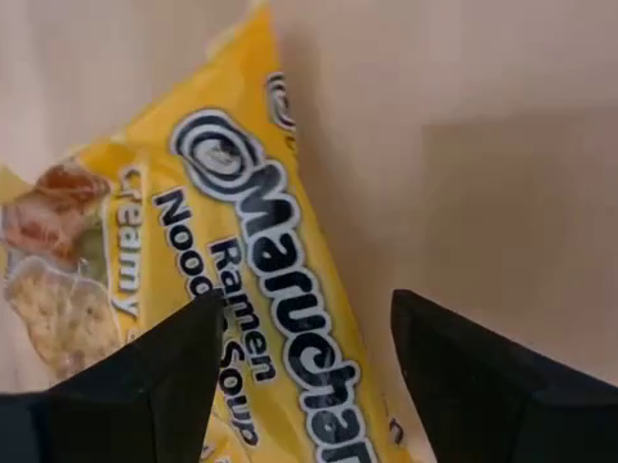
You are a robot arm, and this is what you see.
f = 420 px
### Kindly provide the distance between the yellow Maruchan packet seen at (237,257) and the spot at pixel (599,226). (Unit: m)
0.088

### The spot at pixel (252,28): more than 0.19 m from the lens or not?
Nope

### Roughly how far is the spot at pixel (256,413) from the spot at pixel (460,94) in the actual scene? (Unit: m)
0.096

### Please report the distance between the lens and the spot at pixel (241,278). (Unit: m)
0.103

### The yellow Maruchan packet seen at (237,257) — depth? (Unit: m)
0.102

### How far from the camera would you say the spot at pixel (599,226) is? (Unit: m)
0.107

